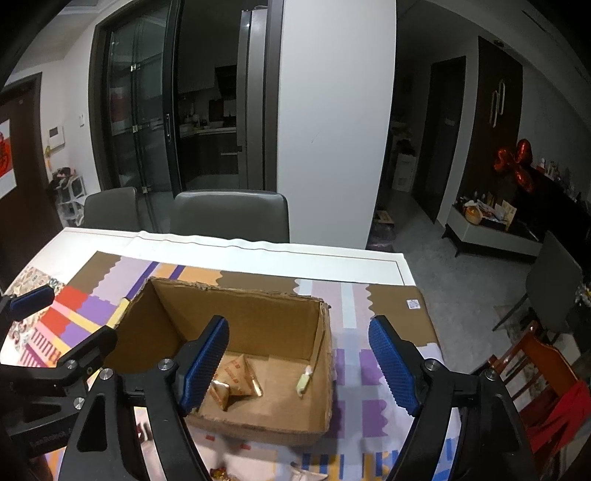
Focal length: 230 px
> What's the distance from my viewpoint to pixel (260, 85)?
Maybe 1.096 m.
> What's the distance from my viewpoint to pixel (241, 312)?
Maybe 0.267 m.
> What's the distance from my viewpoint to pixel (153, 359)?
Maybe 0.245 m.
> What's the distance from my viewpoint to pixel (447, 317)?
Maybe 1.252 m.
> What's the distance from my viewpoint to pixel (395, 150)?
Maybe 3.039 m.
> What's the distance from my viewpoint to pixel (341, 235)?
Maybe 1.454 m.
